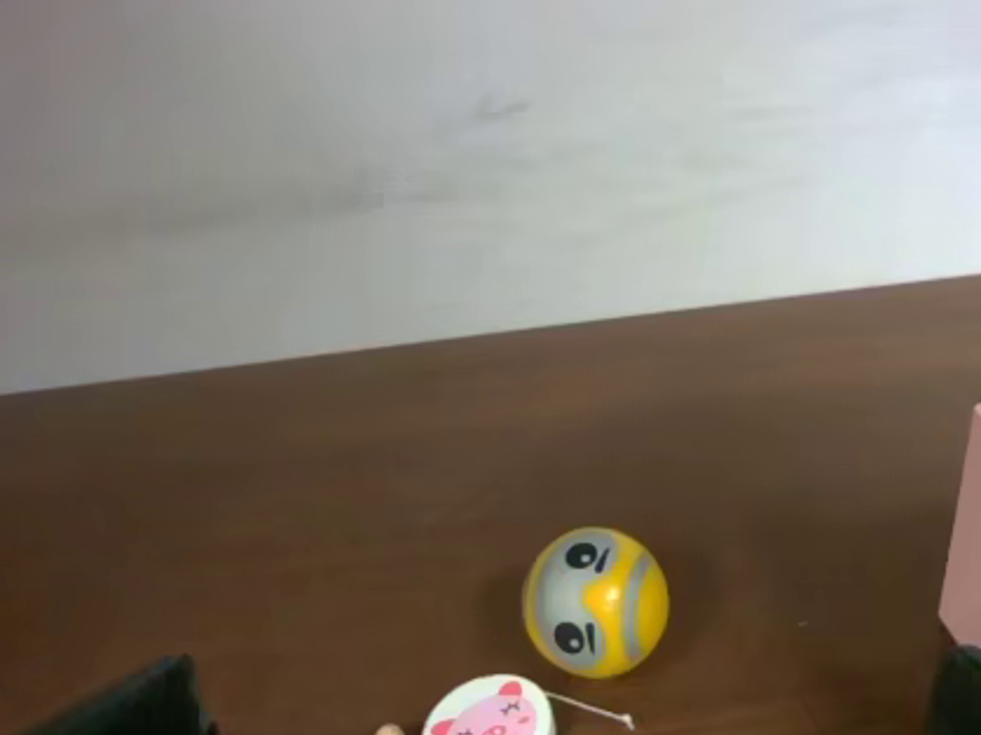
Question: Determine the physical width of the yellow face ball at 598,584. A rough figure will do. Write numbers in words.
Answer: six centimetres

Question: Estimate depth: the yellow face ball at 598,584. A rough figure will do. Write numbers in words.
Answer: twenty-eight centimetres

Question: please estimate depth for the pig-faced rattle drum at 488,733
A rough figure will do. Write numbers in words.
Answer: twenty-eight centimetres

